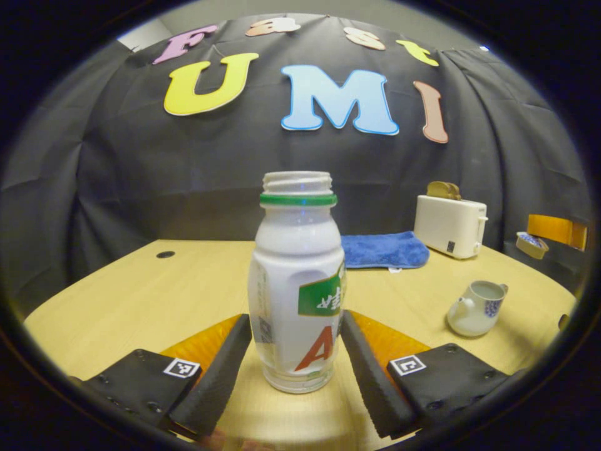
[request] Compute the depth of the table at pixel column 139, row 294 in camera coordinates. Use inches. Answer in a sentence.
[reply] It's 10.5 inches away.
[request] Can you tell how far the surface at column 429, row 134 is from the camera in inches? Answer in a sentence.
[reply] I'd say 21.3 inches.
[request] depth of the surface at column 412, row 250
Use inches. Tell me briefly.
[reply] About 16.8 inches.
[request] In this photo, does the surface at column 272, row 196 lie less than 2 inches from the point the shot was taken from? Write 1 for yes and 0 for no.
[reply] 0
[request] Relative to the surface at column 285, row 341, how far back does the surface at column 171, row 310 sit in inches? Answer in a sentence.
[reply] The gap is 5.7 inches.
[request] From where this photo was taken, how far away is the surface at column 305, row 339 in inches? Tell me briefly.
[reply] Maybe 3.8 inches.
